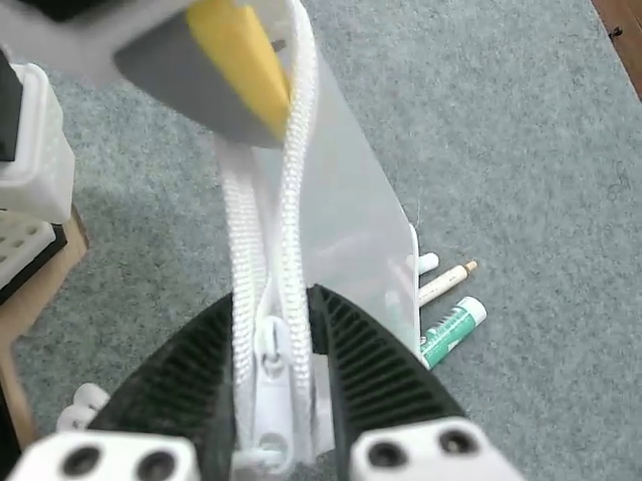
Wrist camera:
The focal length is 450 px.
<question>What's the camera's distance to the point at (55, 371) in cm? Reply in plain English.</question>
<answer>Estimated at 24.3 cm.</answer>
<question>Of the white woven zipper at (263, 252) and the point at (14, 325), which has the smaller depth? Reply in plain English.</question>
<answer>The nearer one is the white woven zipper at (263, 252).</answer>
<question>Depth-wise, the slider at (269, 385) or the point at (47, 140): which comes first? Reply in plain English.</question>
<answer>The slider at (269, 385) is nearer.</answer>
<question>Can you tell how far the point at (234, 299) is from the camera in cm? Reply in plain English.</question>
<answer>11.6 cm.</answer>
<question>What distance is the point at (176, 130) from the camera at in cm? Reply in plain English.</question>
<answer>Its depth is about 29.0 cm.</answer>
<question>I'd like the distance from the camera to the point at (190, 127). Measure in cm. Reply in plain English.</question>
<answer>Somewhere near 29.3 cm.</answer>
